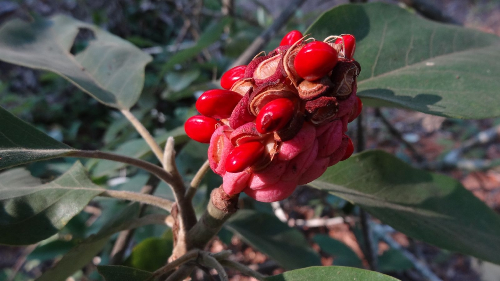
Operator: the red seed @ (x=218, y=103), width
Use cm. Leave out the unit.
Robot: 0.8
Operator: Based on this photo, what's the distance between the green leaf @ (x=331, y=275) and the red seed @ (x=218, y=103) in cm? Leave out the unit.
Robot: 6.0
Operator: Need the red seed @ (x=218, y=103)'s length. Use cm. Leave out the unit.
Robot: 1.2
